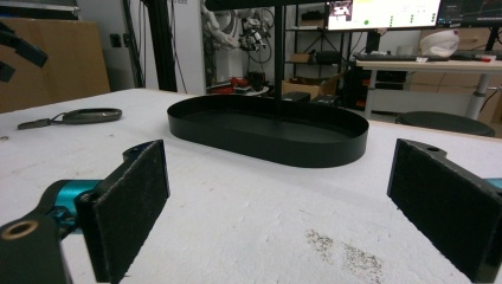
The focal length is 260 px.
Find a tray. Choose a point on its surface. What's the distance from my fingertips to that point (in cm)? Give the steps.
Where the fingertips would meet: pixel (271, 156), depth ≈ 11.2 cm
Tray: pixel (321, 144), depth ≈ 26.6 cm
Forward = object depth - fingertip depth = 26.6 - 11.2 = 15.4 cm
Right of the fingertips ≈ 6.4 cm
Down from the fingertips ≈ -0.3 cm
Distance = sqrt(forward^2 + right^2 + down^2) = sqrt(15.4^2 + 6.4^2 + (-0.3)^2) = 16.7 cm
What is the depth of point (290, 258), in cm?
16.6
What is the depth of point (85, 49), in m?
1.820
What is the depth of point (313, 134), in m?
0.371
